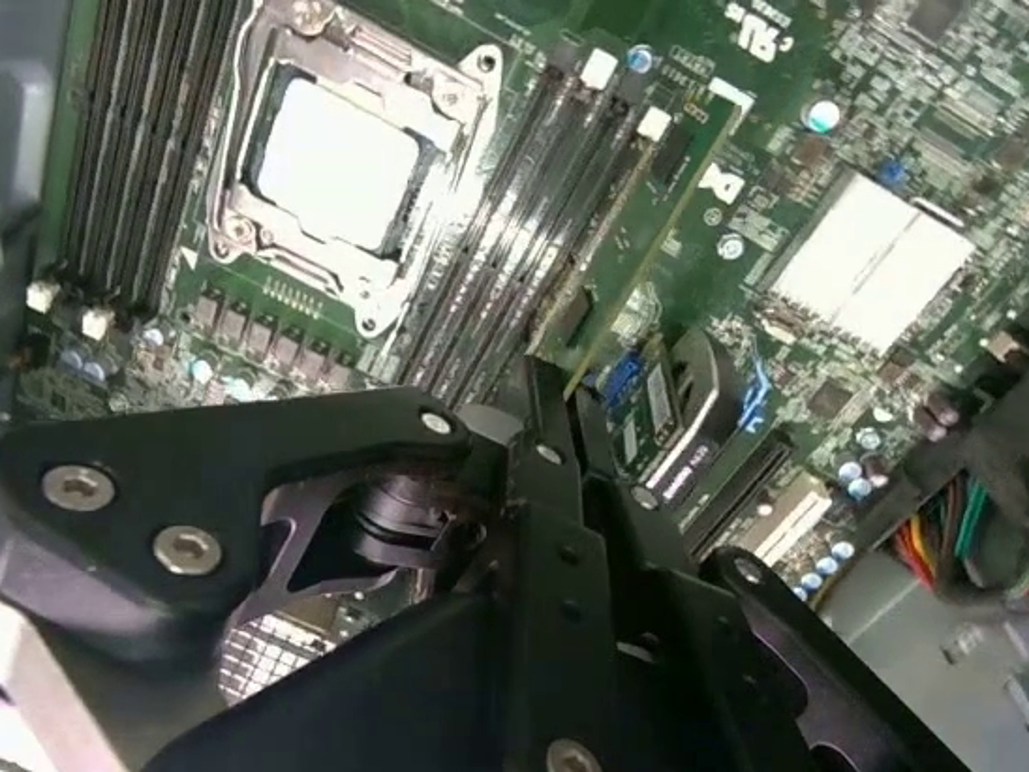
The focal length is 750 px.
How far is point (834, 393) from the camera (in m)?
0.256
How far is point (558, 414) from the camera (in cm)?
14.0
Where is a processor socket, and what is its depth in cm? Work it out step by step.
Position in the image: (353, 136)
Endpoints: (220, 138), (459, 199)
Size in pixels = √((459 − 220)² + (199 − 138)²) = 247 px
True size ≈ 7.7 cm
Distance = focal length × true size ÷ size in pixels = 750 × 7.7 ÷ 247 = 23.4 cm
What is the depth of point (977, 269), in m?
0.229
